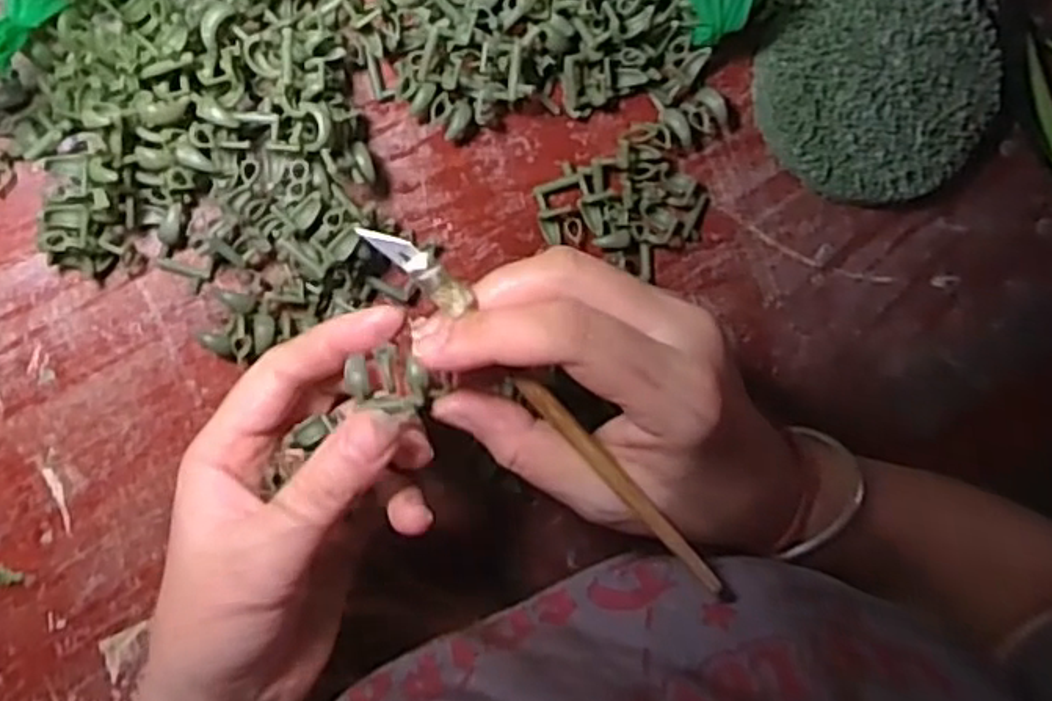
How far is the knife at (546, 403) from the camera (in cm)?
28.3
